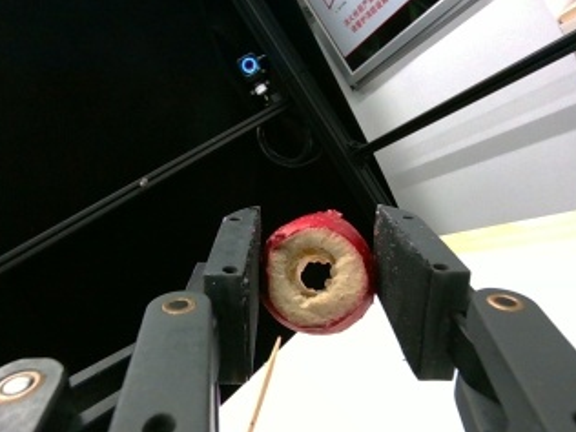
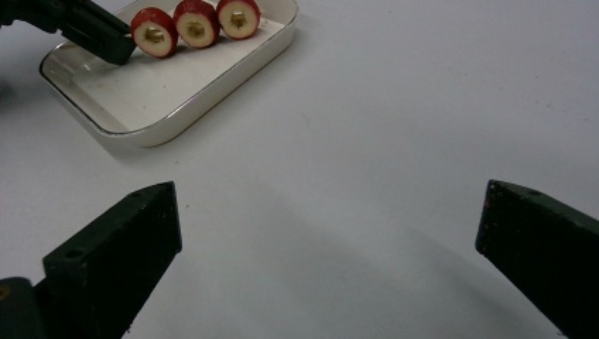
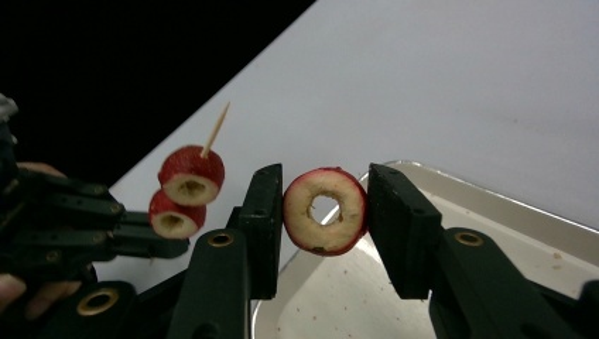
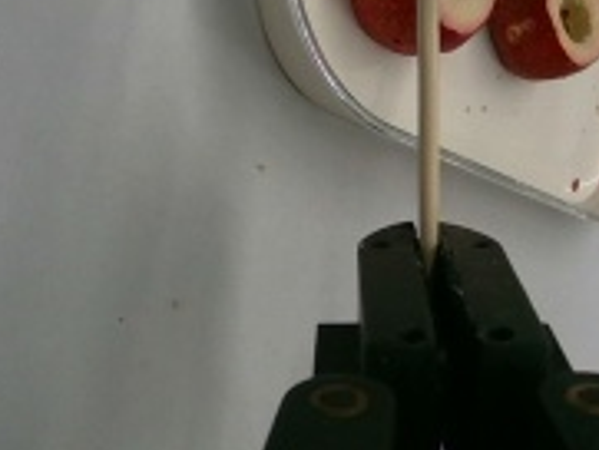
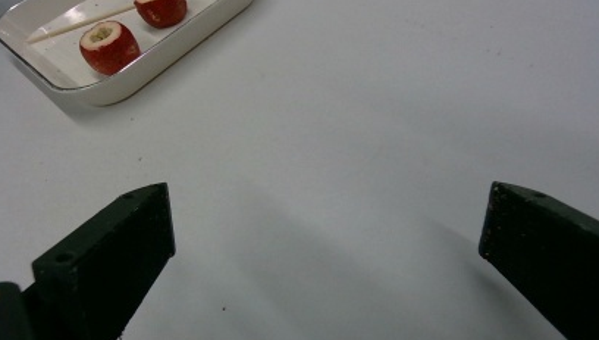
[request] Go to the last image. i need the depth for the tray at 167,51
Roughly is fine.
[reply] From where the picture was taken, the tray at 167,51 is about 0.2 m away.
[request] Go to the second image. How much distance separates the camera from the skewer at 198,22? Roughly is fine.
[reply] The estimated depth of the skewer at 198,22 from the camera is 0.2 m.
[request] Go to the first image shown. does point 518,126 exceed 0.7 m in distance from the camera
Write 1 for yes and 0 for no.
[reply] 1
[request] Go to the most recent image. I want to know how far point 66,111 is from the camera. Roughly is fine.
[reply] Point 66,111 has a depth from the camera of 0.2 m.
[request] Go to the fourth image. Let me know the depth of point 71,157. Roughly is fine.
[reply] The estimated depth of point 71,157 from the camera is 0.1 m.
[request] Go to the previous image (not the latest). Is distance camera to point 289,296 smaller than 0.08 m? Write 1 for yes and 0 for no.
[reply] 0
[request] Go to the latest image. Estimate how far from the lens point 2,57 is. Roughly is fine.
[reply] The picture puts point 2,57 at a depth of 0.2 m.
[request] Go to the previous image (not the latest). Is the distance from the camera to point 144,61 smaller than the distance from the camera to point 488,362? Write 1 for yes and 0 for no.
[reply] 0
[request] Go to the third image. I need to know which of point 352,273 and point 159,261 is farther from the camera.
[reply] When point 352,273 and point 159,261 are compared by camera distance, the farther is point 159,261.
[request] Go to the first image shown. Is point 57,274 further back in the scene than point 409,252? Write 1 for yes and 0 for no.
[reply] 1
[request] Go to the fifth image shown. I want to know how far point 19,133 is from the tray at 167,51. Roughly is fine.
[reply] Between point 19,133 and the tray at 167,51, the distance is 0.1 m.
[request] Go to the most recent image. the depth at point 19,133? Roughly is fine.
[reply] The depth of point 19,133 is 0.2 m.
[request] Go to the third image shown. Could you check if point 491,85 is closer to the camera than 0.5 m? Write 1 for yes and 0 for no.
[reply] 1
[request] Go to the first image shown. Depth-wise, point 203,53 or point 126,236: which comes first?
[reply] Of point 203,53 and point 126,236, nearest the camera position is point 126,236.
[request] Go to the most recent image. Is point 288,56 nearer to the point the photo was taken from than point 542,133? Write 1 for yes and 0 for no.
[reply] 0
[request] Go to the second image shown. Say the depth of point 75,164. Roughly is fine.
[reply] Looking through the camera, point 75,164 is about 0.2 m away.
